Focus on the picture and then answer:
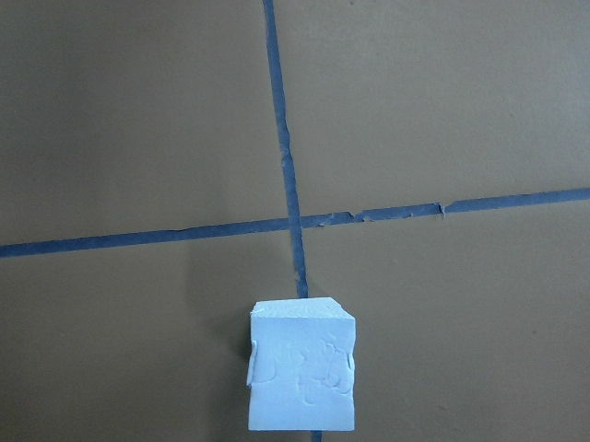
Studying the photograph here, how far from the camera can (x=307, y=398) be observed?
26.0 centimetres

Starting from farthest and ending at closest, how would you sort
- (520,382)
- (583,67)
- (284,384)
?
(583,67)
(520,382)
(284,384)

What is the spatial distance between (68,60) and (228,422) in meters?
0.326

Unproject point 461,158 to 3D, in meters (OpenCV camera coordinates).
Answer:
(0.144, -0.056, 0.371)

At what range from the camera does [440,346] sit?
0.358 metres

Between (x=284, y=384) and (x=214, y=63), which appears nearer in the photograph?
(x=284, y=384)

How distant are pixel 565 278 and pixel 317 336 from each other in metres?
0.242

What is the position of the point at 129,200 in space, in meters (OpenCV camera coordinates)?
(-0.136, -0.019, 0.352)

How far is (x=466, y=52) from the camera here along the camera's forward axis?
1.242 feet

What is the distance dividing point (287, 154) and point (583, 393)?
0.323 m

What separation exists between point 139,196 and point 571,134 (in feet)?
1.238

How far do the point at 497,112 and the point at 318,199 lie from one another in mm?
176

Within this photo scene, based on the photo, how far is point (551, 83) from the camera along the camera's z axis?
0.381 m

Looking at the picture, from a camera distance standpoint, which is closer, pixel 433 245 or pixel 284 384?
pixel 284 384

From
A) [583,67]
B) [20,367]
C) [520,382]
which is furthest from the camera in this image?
[583,67]

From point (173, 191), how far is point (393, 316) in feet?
0.689

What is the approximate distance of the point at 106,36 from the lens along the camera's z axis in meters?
0.361

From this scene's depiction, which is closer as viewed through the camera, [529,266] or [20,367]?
[20,367]

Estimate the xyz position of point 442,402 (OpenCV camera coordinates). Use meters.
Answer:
(0.122, 0.149, 0.354)

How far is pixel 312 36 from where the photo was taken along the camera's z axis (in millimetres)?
371

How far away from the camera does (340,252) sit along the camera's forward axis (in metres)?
0.359

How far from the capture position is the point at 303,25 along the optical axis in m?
0.372

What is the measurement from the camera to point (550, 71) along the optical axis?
382mm
